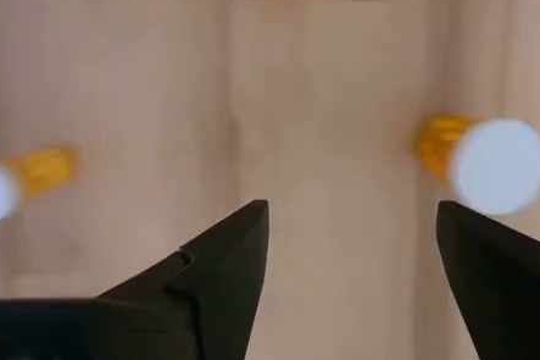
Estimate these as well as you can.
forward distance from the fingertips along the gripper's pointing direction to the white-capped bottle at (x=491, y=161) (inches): 3
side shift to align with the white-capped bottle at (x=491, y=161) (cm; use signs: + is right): +7
